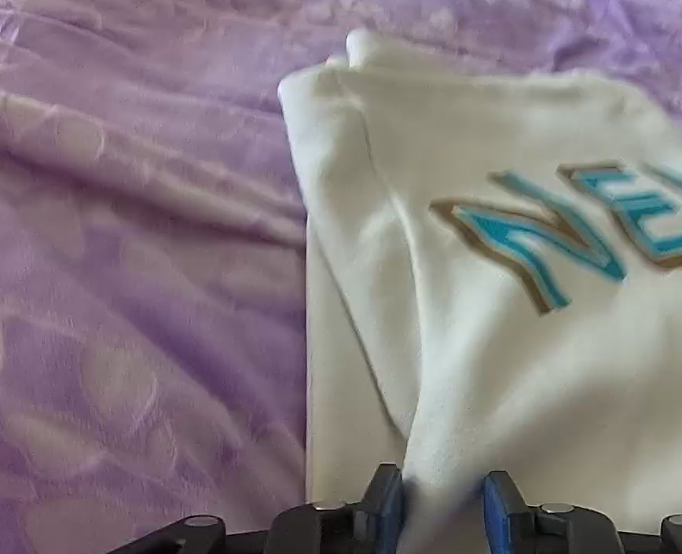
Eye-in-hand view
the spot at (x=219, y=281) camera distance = 8.3 inches
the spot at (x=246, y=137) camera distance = 10.9 inches
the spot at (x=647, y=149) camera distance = 12.3 inches
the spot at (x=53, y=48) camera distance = 11.3 inches
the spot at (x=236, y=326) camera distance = 7.9 inches
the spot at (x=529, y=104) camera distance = 13.0 inches
